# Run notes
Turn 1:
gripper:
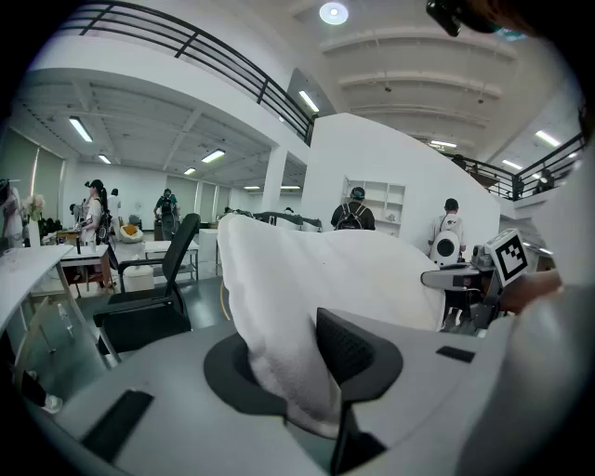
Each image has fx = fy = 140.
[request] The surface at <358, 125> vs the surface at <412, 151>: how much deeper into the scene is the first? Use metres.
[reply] approximately 0.46 m
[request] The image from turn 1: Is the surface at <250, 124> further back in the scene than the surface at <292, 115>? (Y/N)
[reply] N
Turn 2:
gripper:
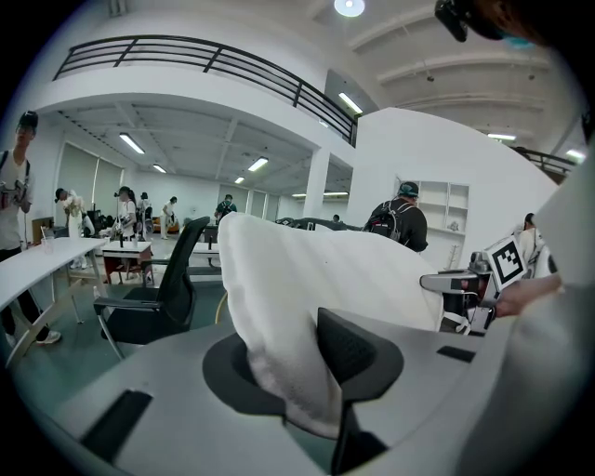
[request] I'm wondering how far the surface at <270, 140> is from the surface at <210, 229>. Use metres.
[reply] approximately 2.85 m
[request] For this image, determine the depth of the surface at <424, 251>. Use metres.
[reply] approximately 1.56 m
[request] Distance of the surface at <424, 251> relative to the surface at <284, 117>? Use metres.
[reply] approximately 2.71 m
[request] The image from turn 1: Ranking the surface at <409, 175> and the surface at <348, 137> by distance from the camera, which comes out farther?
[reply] the surface at <348, 137>
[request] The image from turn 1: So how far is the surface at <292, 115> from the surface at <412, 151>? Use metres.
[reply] approximately 2.41 m
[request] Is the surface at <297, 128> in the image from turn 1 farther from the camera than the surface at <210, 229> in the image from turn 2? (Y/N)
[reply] N
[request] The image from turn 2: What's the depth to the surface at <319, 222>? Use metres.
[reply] approximately 1.66 m
